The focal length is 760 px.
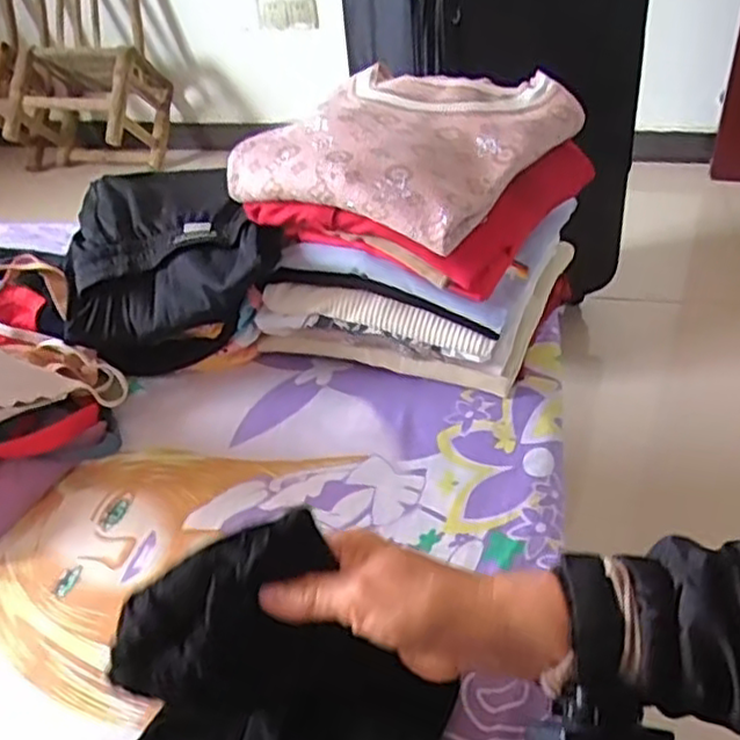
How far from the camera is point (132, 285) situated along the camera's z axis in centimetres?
69.4

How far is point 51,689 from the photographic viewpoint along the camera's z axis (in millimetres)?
484

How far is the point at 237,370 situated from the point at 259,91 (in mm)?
1927

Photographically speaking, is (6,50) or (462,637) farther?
(6,50)

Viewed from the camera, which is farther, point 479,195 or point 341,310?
point 341,310

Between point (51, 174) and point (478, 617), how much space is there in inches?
94.56

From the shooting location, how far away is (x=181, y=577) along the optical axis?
401 millimetres

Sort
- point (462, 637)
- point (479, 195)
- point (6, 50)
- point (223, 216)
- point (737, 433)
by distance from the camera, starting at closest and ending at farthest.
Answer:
point (462, 637) → point (479, 195) → point (223, 216) → point (737, 433) → point (6, 50)

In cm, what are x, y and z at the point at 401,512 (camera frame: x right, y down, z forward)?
(2.5, 11.2, 58.9)

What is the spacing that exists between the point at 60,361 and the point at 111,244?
0.12m

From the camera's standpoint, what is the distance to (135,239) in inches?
28.29

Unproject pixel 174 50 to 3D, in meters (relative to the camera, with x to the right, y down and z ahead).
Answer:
(-0.566, -0.925, 2.239)

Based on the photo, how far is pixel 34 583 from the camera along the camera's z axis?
549 millimetres

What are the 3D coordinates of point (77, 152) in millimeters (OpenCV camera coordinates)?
(-865, -642, 2282)

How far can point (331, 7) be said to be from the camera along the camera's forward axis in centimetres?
194.2

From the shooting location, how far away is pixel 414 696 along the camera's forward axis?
431 mm

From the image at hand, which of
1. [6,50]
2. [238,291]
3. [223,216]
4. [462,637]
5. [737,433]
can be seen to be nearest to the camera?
[462,637]

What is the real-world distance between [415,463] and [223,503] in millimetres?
160

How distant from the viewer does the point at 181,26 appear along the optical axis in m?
2.29

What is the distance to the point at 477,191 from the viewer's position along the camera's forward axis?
587 millimetres

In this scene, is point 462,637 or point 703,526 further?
point 703,526

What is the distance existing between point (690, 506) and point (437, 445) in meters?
0.98

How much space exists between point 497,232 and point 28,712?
0.48 m
